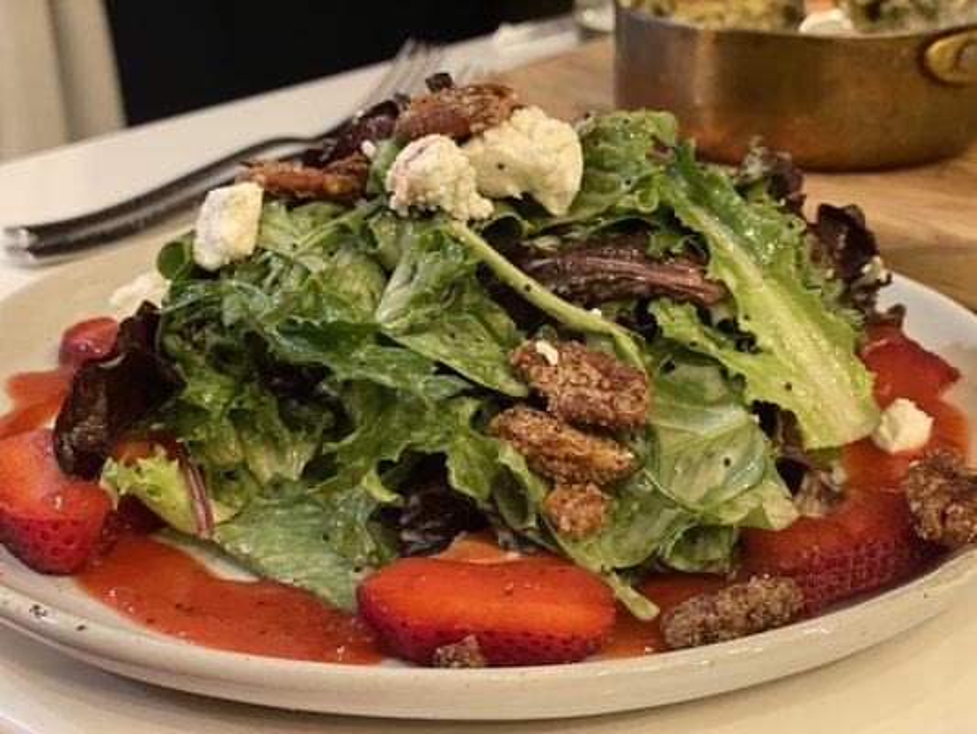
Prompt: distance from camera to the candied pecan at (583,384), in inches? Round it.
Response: Roughly 13 inches from the viewpoint.

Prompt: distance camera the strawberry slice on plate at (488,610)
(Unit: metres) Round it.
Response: Somewhere near 0.30 metres.

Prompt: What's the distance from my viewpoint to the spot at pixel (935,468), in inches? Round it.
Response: 13 inches, roughly.

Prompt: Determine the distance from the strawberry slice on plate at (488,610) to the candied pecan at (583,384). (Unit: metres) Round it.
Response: roughly 0.05 metres

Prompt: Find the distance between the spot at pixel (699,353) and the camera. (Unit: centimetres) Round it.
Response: Somewhere near 36 centimetres.

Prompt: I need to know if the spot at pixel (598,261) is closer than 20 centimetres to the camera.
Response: No

